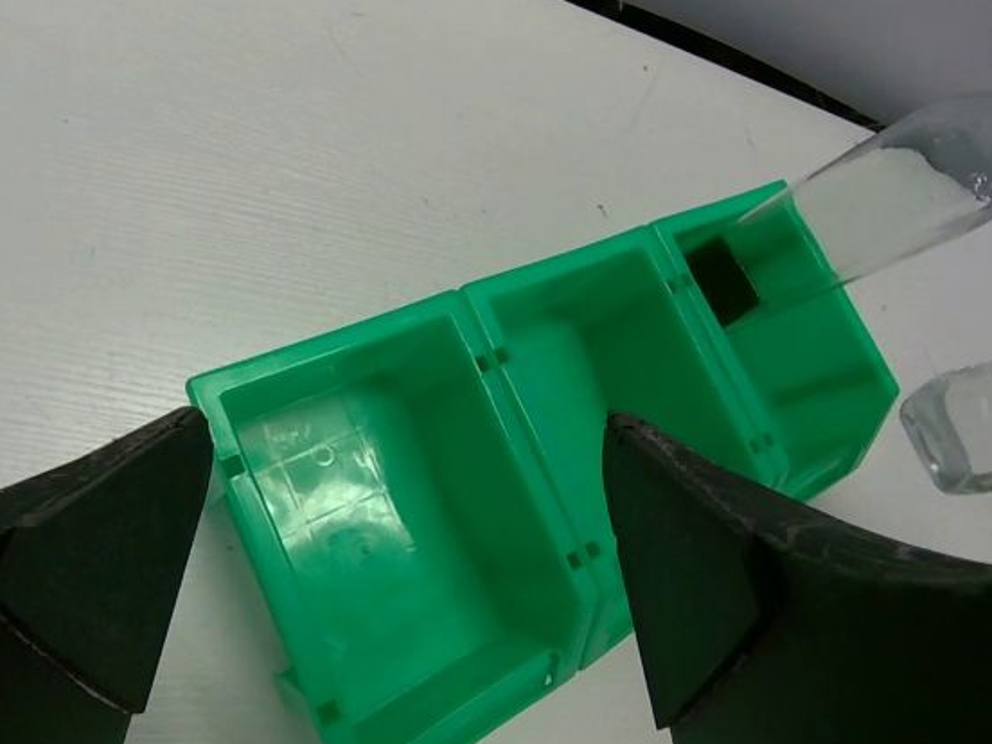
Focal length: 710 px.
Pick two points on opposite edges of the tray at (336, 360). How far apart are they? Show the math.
Physical span ≈ 18.0 cm
Opposite edges: (500, 275), (624, 639)
Span in the image = √((624 - 500)² + (639 - 275)²) = 385 px
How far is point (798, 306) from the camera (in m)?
0.42
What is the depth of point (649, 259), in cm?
35.7
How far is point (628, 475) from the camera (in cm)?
13.0
